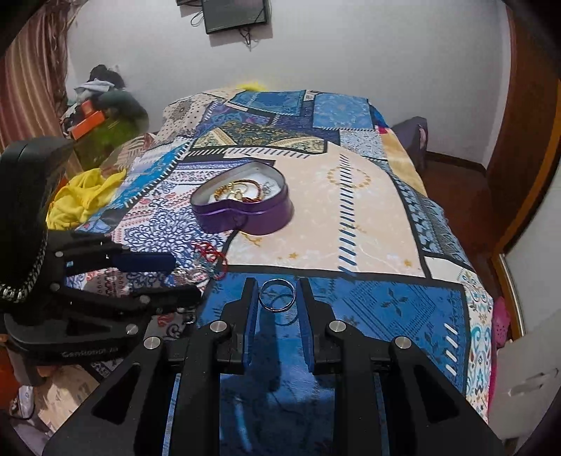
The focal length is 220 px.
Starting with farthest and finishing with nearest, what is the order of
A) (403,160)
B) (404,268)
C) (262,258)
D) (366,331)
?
1. (403,160)
2. (262,258)
3. (404,268)
4. (366,331)

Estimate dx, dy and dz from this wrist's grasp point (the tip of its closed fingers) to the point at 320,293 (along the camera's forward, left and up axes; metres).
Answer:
(0.007, -0.030, -0.004)

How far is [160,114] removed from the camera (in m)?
1.389

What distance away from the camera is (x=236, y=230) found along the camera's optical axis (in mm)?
207

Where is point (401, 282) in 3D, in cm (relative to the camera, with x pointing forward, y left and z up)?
(13.0, -9.0, -3.5)

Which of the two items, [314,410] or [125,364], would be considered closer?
[125,364]

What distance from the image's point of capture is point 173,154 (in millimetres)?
349

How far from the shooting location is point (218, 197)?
0.224m

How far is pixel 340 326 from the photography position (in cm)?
7.5

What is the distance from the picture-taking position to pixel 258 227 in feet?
0.631

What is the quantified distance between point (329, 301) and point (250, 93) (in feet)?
2.774

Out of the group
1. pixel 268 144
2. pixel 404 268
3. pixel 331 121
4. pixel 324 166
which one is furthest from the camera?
pixel 331 121

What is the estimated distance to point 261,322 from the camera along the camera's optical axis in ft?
0.430

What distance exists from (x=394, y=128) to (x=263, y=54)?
0.979m

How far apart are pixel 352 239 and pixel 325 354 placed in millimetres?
117

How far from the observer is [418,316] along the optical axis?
11.0 centimetres

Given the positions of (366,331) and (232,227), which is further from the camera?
(232,227)

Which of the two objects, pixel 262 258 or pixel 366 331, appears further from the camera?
pixel 262 258

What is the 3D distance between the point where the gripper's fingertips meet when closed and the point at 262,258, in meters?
0.046

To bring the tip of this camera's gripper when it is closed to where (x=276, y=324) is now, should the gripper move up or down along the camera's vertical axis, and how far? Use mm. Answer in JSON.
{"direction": "down", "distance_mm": 21}

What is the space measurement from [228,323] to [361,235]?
0.433 feet

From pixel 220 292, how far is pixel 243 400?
8.3cm

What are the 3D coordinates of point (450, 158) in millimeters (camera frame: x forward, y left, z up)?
(1268, -1468, 615)

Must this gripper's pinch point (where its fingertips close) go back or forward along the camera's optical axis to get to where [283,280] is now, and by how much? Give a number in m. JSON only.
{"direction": "forward", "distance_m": 0.021}

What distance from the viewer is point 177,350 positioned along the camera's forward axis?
0.067m

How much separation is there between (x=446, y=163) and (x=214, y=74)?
1931 mm

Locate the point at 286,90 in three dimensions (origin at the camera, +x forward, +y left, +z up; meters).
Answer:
(1.203, -0.091, 0.931)
